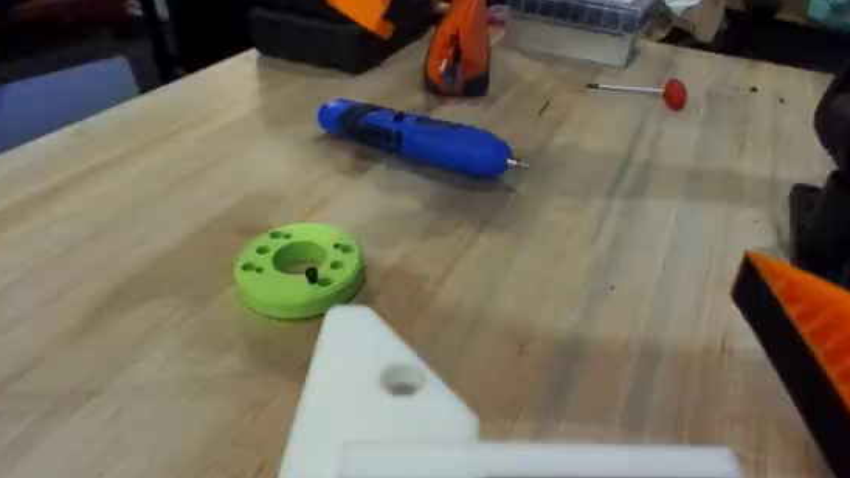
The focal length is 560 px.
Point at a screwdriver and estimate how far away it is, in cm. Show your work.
Position in the image: (453, 146)
Endpoints: (319, 109), (526, 166)
Span in pixels = sqrt((526 - 319)^2 + (166 - 109)^2) = 215 px
Physical span ≈ 21.8 cm
Distance from the camera = focal length * physical span / span in pixels = 560 * 21.8 / 215 = 56.8 cm
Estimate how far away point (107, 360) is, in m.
0.348
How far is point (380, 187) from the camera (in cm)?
52.4
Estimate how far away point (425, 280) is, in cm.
42.5
